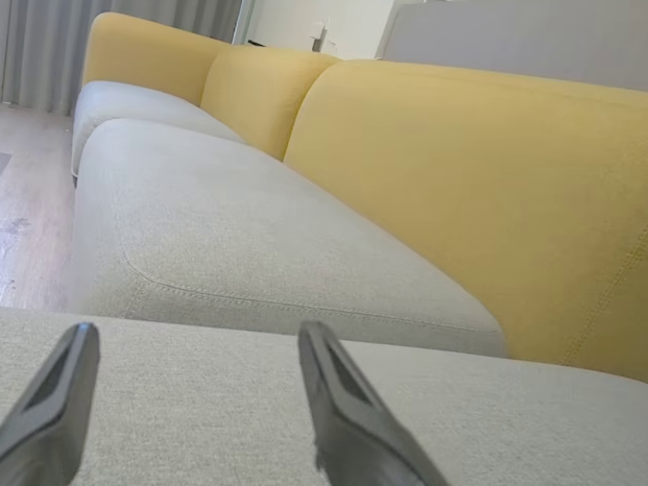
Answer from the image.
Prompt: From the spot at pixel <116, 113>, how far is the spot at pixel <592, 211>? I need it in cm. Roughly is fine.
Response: 129

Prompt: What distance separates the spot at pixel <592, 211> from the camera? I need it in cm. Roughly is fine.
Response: 77

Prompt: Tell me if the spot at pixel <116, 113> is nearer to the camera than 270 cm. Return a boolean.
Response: true

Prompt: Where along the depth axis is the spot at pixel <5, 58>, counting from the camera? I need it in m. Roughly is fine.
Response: 2.88

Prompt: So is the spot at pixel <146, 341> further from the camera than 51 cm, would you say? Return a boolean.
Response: false

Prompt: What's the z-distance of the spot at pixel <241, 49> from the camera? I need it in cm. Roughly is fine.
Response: 237

